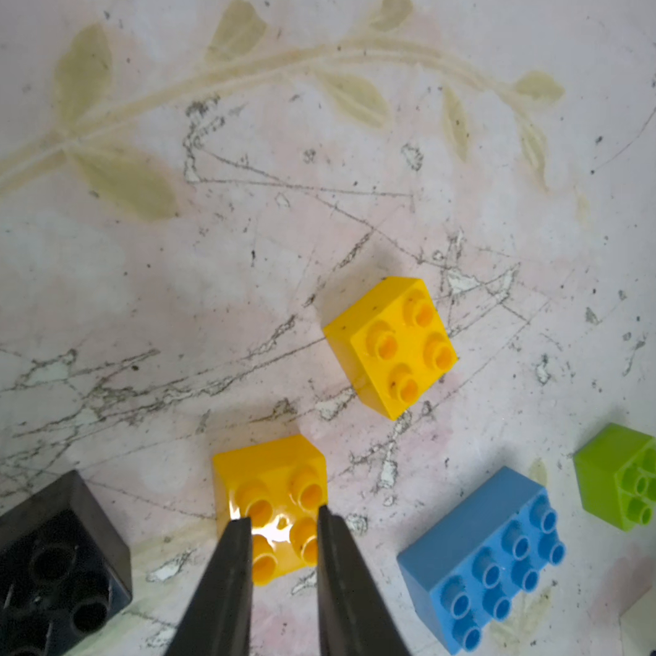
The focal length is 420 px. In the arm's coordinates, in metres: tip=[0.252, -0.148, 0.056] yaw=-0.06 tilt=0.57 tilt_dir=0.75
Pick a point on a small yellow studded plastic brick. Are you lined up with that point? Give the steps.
Small yellow studded plastic brick: pixel (271, 465)
Going straight down, the gripper lands at: (255, 497)
Offset right in the image ≈ 0.007 m
Offset up in the image ≈ 0.005 m
Image right, in the arm's axes = (cos(yaw), sin(yaw)) = (cos(-0.06), sin(-0.06)) = (0.998, -0.060)
Image up, in the arm's axes = (-sin(yaw), cos(yaw)) = (0.060, 0.998)
Move = offset right × image right + offset up × image up = 0.007 × (0.998, -0.060) + 0.005 × (0.060, 0.998) = (0.007, 0.005) m
Goal = tip + move = (0.252, -0.148) + (0.007, 0.005) = (0.259, -0.143) m
Distance to move = √(0.007² + 0.005²) = 0.009 m
Lined up (within 0.02 m)? 0.009 < 0.02, so yes
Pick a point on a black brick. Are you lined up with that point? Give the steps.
Black brick: pixel (36, 570)
Going straight down, the gripper lands at: (255, 497)
Offset right in the image ≈ -0.053 m
Offset up in the image ≈ -0.005 m
Image right, in the arm's axes = (cos(yaw), sin(yaw)) = (cos(-0.06), sin(-0.06)) = (0.998, -0.060)
Image up, in the arm's axes = (-sin(yaw), cos(yaw)) = (0.060, 0.998)
Move = offset right × image right + offset up × image up = -0.053 × (0.998, -0.060) + (-0.005) × (0.060, 0.998) = (-0.053, -0.002) m
Goal = tip + move = (0.252, -0.148) + (-0.053, -0.002) = (0.199, -0.150) m
Distance to move = √((-0.053)² + (-0.002)²) = 0.053 m
Lined up (within 0.02 m)? 0.053 ≥ 0.02, so no
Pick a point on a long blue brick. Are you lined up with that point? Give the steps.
Long blue brick: pixel (480, 557)
Going straight down, the gripper lands at: (255, 497)
Offset right in the image ≈ 0.090 m
Offset up in the image ≈ -0.043 m
Image right, in the arm's axes = (cos(yaw), sin(yaw)) = (cos(-0.06), sin(-0.06)) = (0.998, -0.060)
Image up, in the arm's axes = (-sin(yaw), cos(yaw)) = (0.060, 0.998)
Move = offset right × image right + offset up × image up = 0.090 × (0.998, -0.060) + (-0.043) × (0.060, 0.998) = (0.087, -0.048) m
Goal = tip + move = (0.252, -0.148) + (0.087, -0.048) = (0.339, -0.196) m
Distance to move = √(0.087² + (-0.048)²) = 0.099 m
Lined up (within 0.02 m)? 0.099 ≥ 0.02, so no
